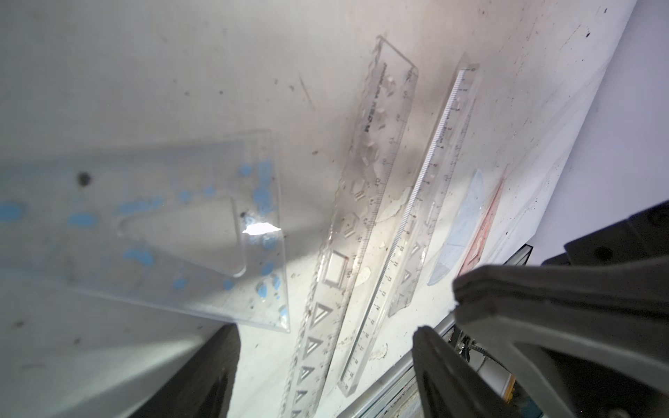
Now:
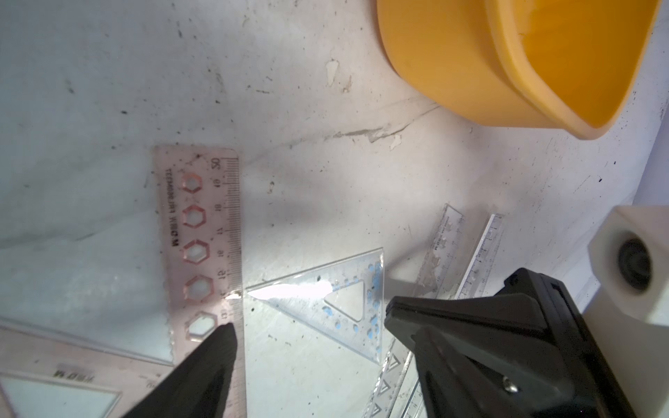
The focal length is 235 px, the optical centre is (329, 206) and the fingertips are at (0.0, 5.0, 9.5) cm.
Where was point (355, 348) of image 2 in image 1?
[236, 314]
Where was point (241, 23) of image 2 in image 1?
out of view
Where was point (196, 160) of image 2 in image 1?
out of view
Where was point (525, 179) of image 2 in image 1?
[511, 11]
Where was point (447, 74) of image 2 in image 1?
out of view
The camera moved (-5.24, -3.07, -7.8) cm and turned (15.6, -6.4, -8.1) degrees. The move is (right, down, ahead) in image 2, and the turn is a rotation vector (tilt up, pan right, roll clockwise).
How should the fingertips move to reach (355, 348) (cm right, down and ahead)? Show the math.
Same point in image 1: (236, 314)
Lens distortion: small
With the camera's turn undone = (236, 314) rotated by (-15.6, 6.4, 8.1) degrees = (231, 382)
Shift in x = 231 - 355 = -124 px
Pixels from centre = 231 - 329 = -98 px
Depth = (focal length * move right - pixels from centre * move ahead) / shift = (235 * (-5.24) - (-98) * (-7.8)) / (-124) = (-1231.4 - 764.4) / (-124) = -1995.8 / (-124) = 16.1 cm
Right of the camera ≈ 1.8 cm
Down from the camera ≈ 9.2 cm
From the fingertips = (right, down, depth) - fingertips = (1.8, 9.2, 16.1) - (0.0, 5.0, 9.5) = (1.8, 4.2, 6.6) cm
Is that point where the fingertips would close? no
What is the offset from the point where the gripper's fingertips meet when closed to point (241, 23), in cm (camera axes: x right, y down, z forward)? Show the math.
Same point in image 1: out of view, so can't triangulate
Depth by eye ≈ 9.5 cm
Right of the camera ≈ -3.5 cm
Down from the camera ≈ -6.9 cm
From the fingertips = (right, down, depth) - fingertips = (-3.5, -6.9, 9.5) - (0.0, 5.0, 9.5) = (-3.5, -11.9, 0.0) cm
Is that point where the fingertips would close? no
